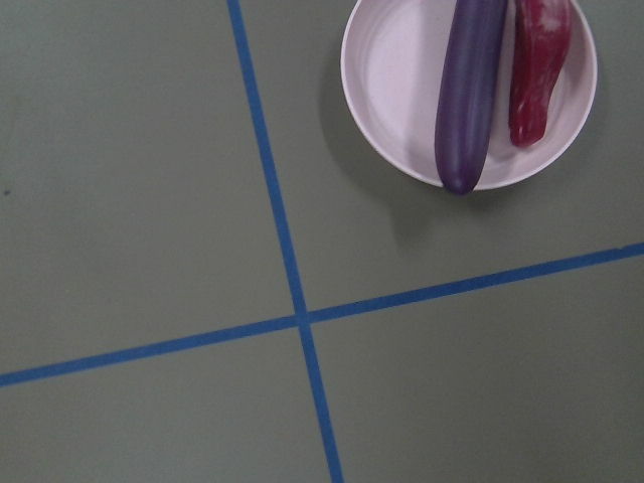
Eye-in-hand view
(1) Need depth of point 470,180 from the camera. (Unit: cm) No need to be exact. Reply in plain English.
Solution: About 34 centimetres from the camera.
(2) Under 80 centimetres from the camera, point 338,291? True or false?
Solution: True
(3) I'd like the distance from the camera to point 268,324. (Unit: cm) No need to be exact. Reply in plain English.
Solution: Around 39 centimetres.
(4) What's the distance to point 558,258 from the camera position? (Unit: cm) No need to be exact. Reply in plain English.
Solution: About 39 centimetres from the camera.
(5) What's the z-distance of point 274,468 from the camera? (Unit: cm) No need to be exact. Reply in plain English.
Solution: It's 39 centimetres away.
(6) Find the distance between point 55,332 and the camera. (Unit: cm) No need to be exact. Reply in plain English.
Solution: It's about 39 centimetres away.
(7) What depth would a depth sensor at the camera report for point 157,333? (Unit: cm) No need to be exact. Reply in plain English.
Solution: About 39 centimetres from the camera.
